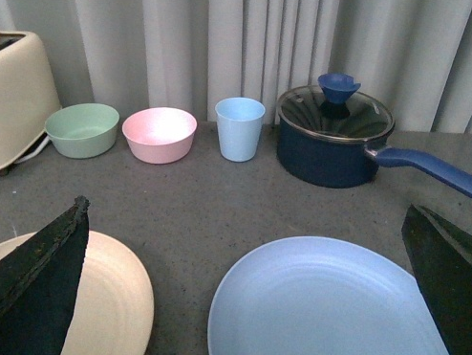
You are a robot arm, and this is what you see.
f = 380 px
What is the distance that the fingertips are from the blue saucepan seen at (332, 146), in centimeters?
44.1 cm
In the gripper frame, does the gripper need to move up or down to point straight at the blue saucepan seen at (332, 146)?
down
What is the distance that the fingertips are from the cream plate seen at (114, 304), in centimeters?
32.2 cm
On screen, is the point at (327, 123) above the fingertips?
yes
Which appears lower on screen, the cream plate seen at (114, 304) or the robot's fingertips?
the cream plate seen at (114, 304)
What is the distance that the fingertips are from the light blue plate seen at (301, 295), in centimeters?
33.4 cm
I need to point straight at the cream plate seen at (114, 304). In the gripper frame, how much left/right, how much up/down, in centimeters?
left by 10.3 cm, then down by 26.2 cm
